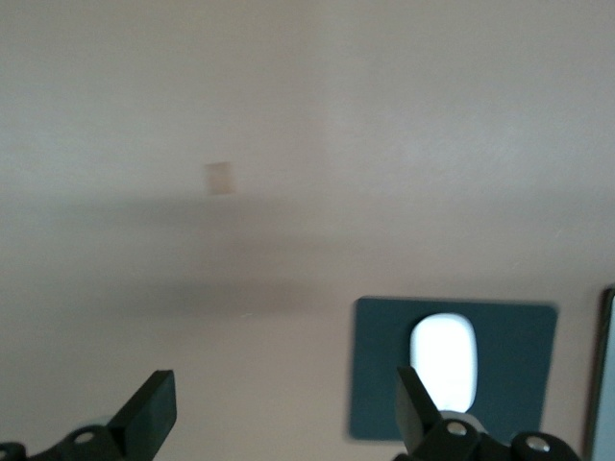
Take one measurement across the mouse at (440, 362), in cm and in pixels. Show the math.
Actual span ≈ 6.5 cm
Opposite edges: (410, 362), (477, 362)
Span in the image = 477 − 410 = 67 px
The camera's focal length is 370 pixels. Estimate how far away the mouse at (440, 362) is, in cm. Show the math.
Depth = focal length × actual span / span in the image = 370 × 6.5 / 67 = 35.9 cm
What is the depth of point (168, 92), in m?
0.340
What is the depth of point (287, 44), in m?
0.333
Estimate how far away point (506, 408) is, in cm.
39.1
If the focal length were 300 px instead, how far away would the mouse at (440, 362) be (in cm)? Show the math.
Depth = focal length × actual span / span in the image = 300 × 6.5 / 67 = 29.1 cm
